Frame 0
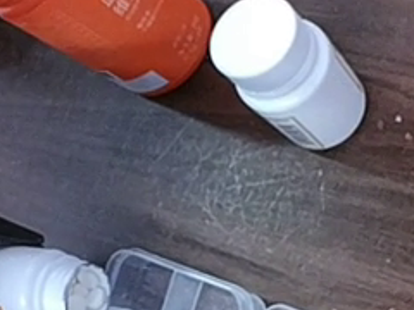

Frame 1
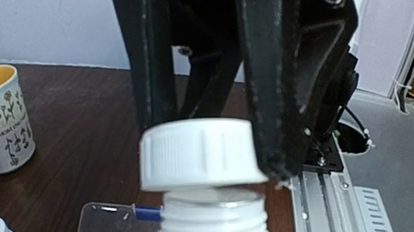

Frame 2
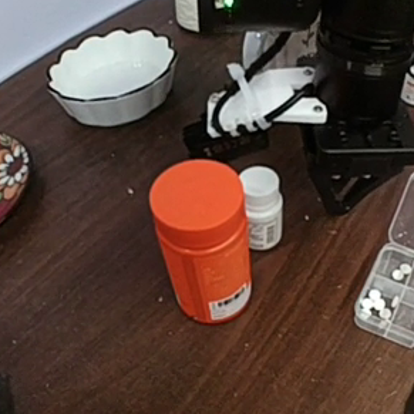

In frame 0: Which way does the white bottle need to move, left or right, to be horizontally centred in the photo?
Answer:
left
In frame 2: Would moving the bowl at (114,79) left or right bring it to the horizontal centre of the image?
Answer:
right
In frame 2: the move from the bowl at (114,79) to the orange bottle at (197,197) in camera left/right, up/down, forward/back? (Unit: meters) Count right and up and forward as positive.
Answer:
0.098, -0.111, -0.268
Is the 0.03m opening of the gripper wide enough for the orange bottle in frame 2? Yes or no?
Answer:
No
